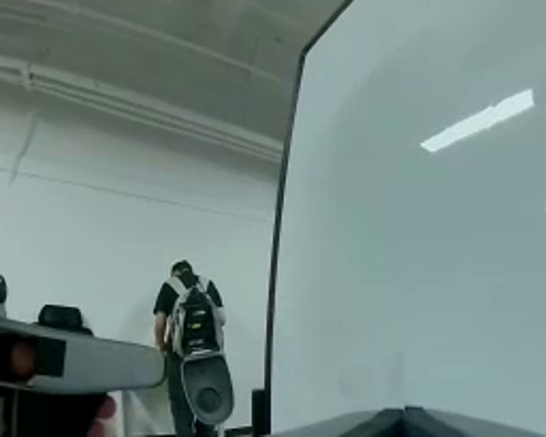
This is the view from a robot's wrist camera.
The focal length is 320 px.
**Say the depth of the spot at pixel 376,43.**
330 millimetres

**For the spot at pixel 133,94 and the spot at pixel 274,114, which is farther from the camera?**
The spot at pixel 274,114

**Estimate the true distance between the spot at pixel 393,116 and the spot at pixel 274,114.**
3246 millimetres

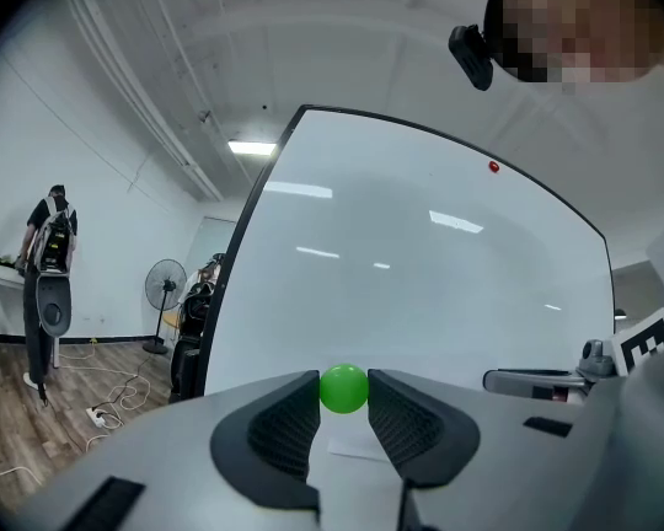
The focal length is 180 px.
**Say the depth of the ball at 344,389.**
104 millimetres

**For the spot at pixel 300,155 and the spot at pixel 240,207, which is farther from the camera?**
The spot at pixel 240,207

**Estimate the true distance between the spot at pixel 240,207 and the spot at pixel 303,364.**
3702 millimetres

